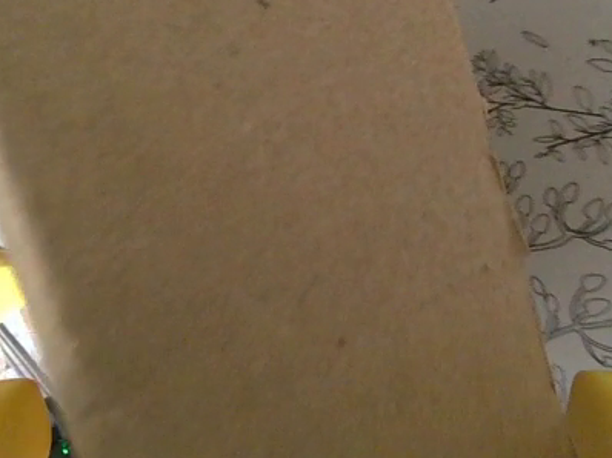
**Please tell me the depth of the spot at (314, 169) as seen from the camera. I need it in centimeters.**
6.7 centimeters

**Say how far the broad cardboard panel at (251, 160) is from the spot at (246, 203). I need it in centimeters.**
0.5 centimeters

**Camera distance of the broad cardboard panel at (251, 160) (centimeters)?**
6.4 centimeters

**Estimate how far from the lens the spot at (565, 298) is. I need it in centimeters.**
13.3 centimeters

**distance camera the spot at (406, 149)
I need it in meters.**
0.074 meters

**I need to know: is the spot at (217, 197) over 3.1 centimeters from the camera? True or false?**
true

